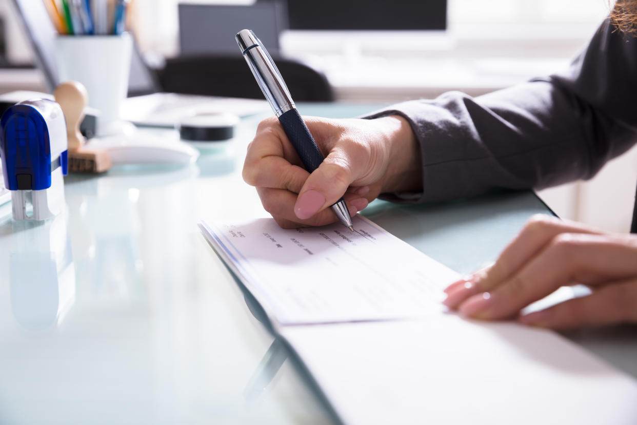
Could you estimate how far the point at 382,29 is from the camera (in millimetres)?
1870

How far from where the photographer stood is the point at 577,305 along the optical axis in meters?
0.30

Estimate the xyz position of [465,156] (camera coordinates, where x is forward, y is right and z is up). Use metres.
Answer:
(0.56, 0.14, 0.05)

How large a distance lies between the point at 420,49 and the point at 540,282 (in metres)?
2.12

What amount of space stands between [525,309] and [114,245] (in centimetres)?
30

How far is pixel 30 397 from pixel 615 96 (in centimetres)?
64

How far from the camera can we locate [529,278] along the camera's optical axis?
305 mm

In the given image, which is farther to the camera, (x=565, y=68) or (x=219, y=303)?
(x=565, y=68)

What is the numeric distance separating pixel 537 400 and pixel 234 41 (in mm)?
1781

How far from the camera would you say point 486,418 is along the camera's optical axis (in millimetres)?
230

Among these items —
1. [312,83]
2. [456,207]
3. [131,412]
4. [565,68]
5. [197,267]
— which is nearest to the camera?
[131,412]

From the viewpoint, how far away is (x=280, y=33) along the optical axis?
184 cm

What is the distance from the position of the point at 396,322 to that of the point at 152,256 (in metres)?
0.20

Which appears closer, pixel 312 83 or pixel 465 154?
pixel 465 154

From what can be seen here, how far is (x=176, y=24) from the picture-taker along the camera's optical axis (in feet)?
7.91

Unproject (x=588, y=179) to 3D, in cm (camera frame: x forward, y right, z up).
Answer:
(71, 33, 4)

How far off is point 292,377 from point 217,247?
19 centimetres

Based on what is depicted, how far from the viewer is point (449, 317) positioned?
32cm

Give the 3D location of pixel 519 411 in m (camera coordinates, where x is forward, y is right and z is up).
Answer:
(0.23, 0.08, -0.08)

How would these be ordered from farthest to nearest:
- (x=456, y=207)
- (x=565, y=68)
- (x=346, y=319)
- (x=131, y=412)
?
(x=565, y=68), (x=456, y=207), (x=346, y=319), (x=131, y=412)

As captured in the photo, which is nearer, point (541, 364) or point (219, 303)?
point (541, 364)

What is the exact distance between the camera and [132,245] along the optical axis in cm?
45

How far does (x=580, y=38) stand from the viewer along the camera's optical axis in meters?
2.21
